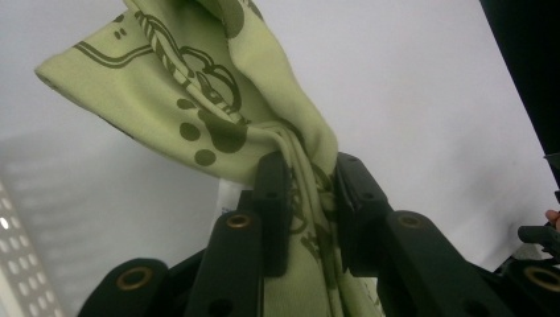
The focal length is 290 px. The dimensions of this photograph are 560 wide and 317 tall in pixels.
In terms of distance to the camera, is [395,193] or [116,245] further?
[395,193]

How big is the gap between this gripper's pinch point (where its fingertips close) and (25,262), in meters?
0.195

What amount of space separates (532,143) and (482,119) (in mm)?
128

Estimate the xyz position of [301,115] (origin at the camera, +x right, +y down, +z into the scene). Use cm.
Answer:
(0.7, -1.5, 9.8)

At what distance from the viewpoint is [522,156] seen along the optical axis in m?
0.463

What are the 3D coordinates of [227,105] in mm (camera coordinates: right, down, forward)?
(-20, -21, 110)

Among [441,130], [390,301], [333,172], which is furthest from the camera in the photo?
[441,130]

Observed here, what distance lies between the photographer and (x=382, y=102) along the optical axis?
36.0 cm

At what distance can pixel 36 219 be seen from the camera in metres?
0.214

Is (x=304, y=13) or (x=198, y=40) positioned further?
(x=304, y=13)

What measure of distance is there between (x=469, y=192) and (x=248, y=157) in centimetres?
40.8

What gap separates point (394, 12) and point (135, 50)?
15.24 inches

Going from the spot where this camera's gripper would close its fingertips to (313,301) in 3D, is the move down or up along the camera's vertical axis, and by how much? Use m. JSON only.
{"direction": "down", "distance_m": 0.032}

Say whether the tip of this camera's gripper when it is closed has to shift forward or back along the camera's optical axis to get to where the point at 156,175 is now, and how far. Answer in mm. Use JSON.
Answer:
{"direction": "forward", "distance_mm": 137}

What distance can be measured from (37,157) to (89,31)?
0.374 ft

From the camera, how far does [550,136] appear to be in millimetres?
570

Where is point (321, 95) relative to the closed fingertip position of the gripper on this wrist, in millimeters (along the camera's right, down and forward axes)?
(38, -79, 213)

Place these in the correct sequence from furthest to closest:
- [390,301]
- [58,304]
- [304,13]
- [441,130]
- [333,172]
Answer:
[441,130] > [304,13] > [58,304] > [333,172] > [390,301]

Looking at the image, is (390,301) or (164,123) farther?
(164,123)

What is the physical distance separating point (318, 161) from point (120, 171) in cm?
20.5

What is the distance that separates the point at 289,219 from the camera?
3.35 inches

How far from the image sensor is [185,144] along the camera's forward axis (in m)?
0.102

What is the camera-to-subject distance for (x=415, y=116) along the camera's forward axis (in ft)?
1.244

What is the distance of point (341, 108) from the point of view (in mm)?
334

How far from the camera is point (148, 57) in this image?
0.340 ft

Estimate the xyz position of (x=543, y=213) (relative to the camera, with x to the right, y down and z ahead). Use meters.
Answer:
(0.432, 0.090, 0.467)

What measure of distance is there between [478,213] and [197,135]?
443 mm
